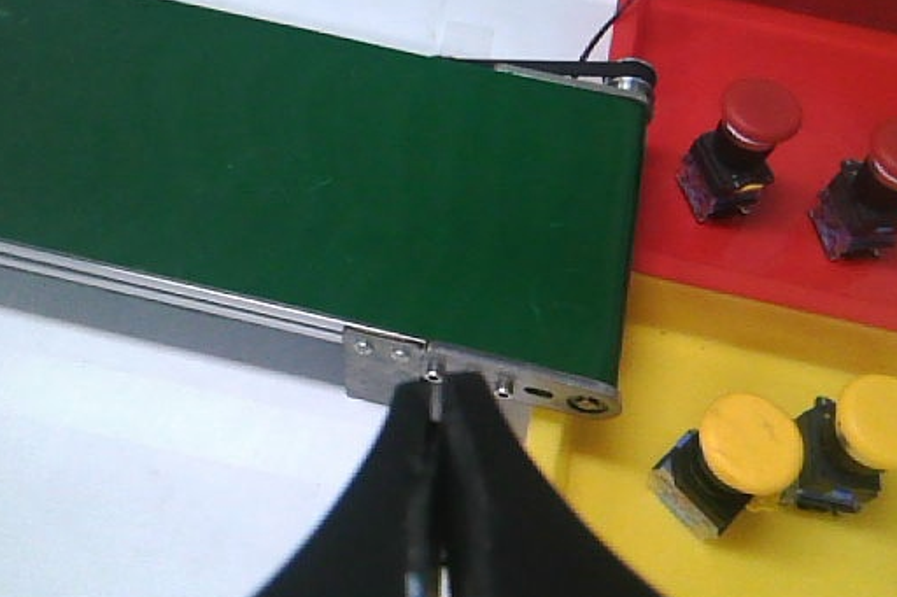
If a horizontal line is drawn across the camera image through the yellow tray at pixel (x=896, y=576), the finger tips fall above it.
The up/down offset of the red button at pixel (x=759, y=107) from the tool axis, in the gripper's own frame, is 2.8 cm down.
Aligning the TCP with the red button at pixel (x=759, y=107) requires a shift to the right.
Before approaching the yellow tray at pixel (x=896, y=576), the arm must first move 19.4 cm to the right and 20.6 cm down.
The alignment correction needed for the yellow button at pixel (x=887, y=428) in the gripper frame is 16.8 cm to the right and 12.1 cm down.
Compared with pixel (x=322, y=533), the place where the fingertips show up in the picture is higher.
